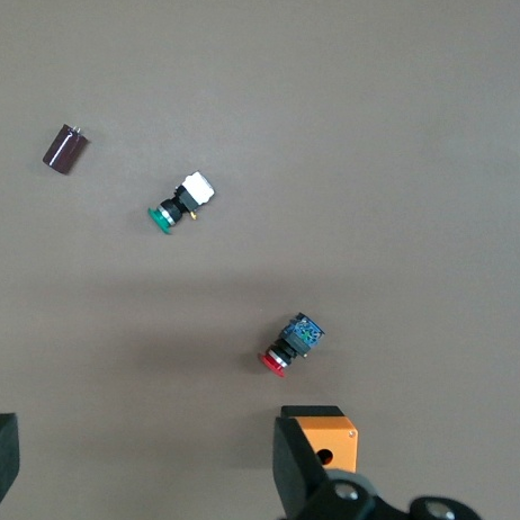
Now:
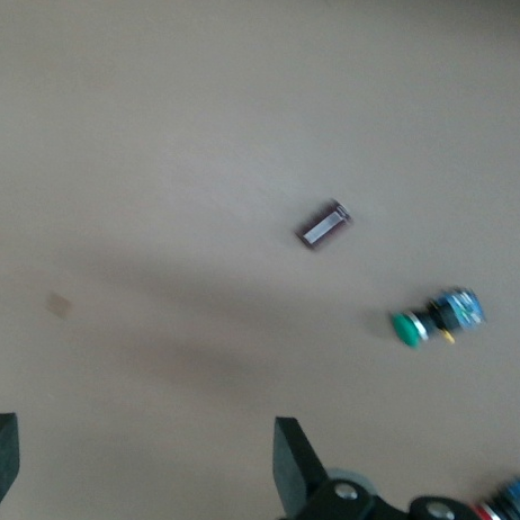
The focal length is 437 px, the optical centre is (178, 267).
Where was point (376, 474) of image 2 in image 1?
[180, 352]
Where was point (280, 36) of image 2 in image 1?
out of view
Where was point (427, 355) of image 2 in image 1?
[188, 237]
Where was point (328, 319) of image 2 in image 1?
[97, 230]
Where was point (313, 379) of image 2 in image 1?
[102, 286]
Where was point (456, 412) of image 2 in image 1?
[227, 279]
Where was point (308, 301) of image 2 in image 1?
[76, 219]
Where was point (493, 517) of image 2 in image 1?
[273, 355]
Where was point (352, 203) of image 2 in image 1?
[85, 123]
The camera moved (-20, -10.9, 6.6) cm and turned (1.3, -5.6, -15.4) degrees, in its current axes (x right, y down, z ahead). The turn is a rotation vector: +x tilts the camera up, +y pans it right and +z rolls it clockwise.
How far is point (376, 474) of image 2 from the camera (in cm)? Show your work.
Same point in image 1: (180, 352)
Lens distortion: small
Without the rotation = (180, 352) rotated by (-1.3, 5.6, 15.4) degrees = (198, 366)
Shift in x = 198 - 376 = -178 px
Pixels from centre = 198 - 178 = 20 px
Depth = (focal length * move right - pixels from centre * move ahead) / shift = (437 * (-20) - 20 * 6.6) / (-178) = (-8740 - 132) / (-178) = -8872 / (-178) = 49.8 cm
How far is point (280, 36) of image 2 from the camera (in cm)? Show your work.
Same point in image 1: out of view, so can't triangulate
Estimated depth ≈ 46.4 cm
